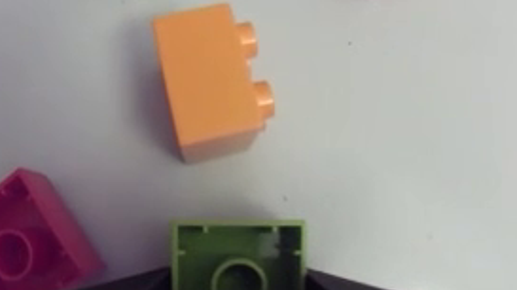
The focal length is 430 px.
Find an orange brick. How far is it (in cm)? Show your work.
Position in the image: (213, 76)
Opposite edges: (166, 90), (251, 72)
Apparent size = √((251 − 166)² + (90 − 72)²) = 87 px
Real size ≈ 1.9 cm
Distance from the camera = focal length × real size ÷ apparent size = 430 × 1.9 ÷ 87 = 9.4 cm
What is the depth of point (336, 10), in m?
0.134
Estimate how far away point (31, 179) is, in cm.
9.9
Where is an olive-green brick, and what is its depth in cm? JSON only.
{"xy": [239, 285], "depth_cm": 9.4}
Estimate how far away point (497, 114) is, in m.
0.133
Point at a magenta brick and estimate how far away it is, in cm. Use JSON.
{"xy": [19, 239], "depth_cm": 10.1}
